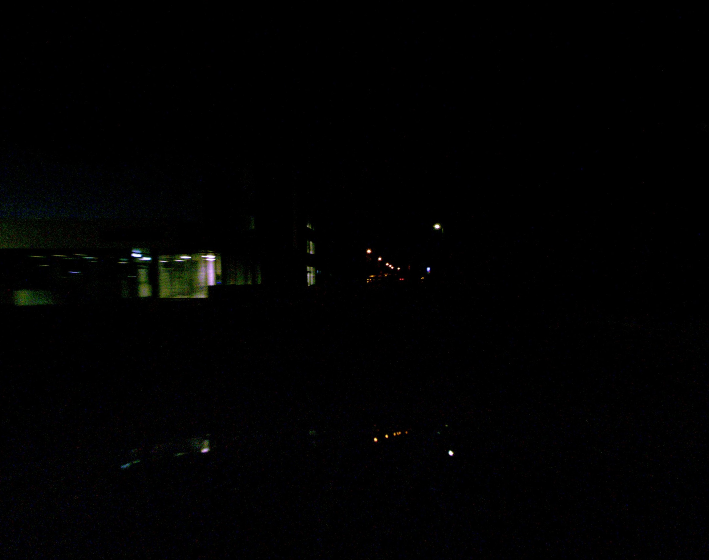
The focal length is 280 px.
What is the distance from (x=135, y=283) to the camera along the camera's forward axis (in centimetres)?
1833

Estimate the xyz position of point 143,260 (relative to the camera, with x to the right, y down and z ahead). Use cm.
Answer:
(-1645, -151, 2159)

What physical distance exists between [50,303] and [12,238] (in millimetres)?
4036

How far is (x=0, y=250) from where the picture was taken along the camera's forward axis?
14.8 m

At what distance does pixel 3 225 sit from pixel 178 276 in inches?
340

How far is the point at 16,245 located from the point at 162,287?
7.18 meters

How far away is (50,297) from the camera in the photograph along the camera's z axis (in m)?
16.5

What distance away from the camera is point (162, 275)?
64.0 ft

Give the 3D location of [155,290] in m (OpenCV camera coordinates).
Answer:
(-14.18, 0.80, 19.76)

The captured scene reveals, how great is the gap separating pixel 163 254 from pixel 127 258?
79.7 inches

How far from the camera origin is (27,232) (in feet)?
49.1

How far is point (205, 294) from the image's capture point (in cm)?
1885

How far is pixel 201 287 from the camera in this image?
19003mm

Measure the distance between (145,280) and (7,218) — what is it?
23.5ft

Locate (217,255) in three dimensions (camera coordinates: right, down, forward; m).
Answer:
(-9.45, -1.71, 19.35)

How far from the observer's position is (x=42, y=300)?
53.8 ft

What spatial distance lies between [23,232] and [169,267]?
7022 millimetres

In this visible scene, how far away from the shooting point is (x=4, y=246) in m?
14.8
